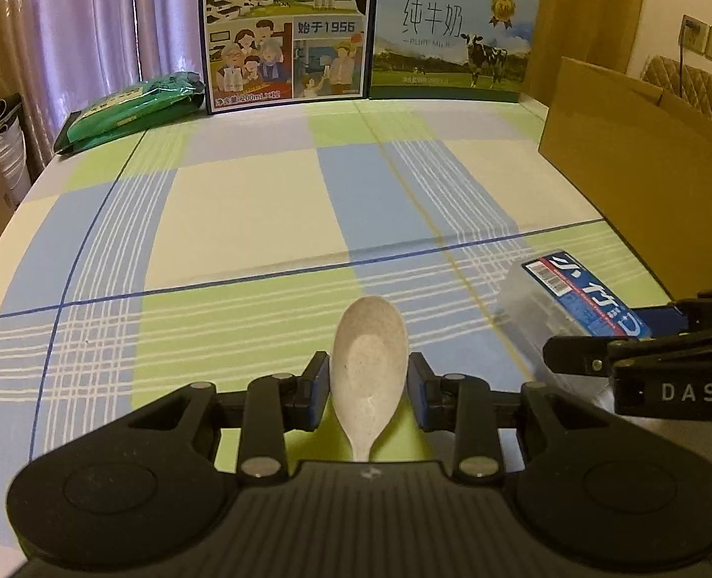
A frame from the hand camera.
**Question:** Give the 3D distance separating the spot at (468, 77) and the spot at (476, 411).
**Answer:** 55.6 centimeters

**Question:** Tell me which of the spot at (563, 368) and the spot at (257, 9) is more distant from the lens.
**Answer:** The spot at (257, 9)

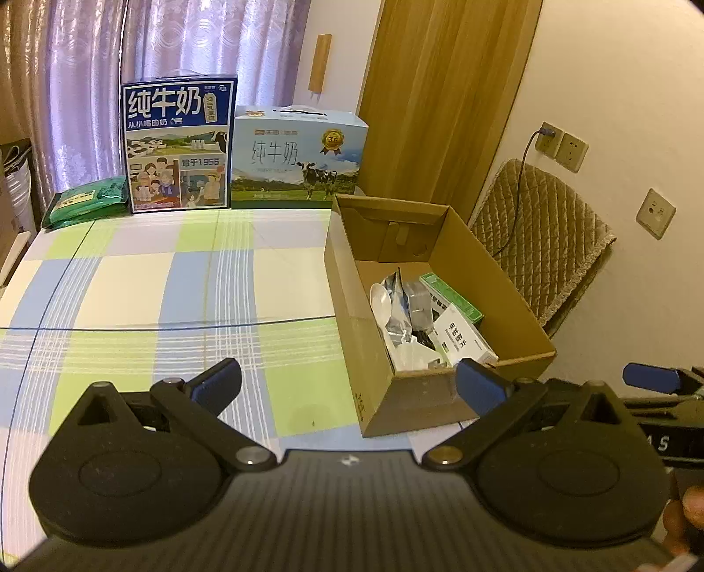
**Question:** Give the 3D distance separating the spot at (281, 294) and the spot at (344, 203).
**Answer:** 17.4 centimeters

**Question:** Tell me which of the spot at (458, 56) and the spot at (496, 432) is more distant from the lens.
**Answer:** The spot at (458, 56)

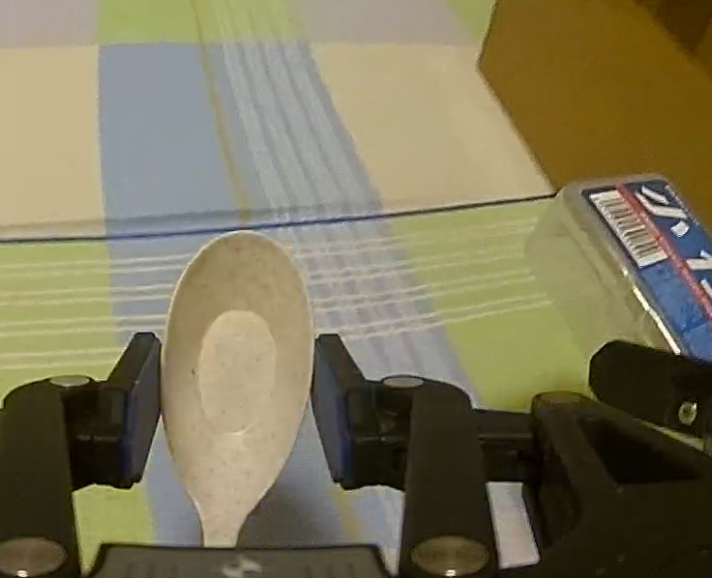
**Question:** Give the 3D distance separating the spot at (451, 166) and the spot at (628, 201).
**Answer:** 22.6 centimeters

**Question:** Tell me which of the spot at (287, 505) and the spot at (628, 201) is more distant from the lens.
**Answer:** The spot at (287, 505)

